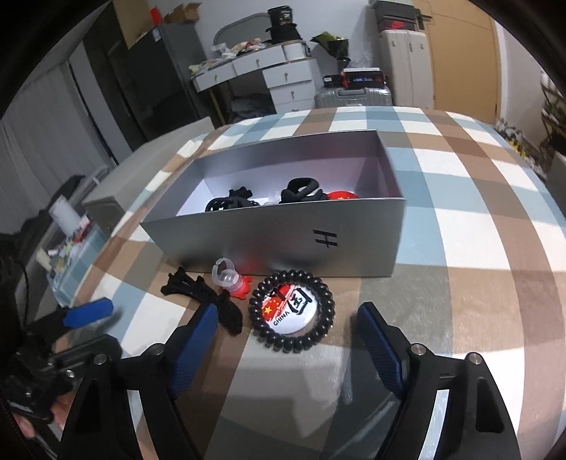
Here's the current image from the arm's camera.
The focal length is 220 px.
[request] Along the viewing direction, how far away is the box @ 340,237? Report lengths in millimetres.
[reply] In this image, the depth of the box @ 340,237 is roughly 115 mm.
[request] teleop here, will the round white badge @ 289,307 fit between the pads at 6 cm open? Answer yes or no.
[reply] Yes
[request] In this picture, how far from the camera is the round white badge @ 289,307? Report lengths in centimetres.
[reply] Along the camera's viewing axis, the round white badge @ 289,307 is 13.2 cm out.
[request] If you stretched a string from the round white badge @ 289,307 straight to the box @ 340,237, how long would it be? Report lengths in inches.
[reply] distance from the round white badge @ 289,307 to the box @ 340,237 is roughly 2.1 in
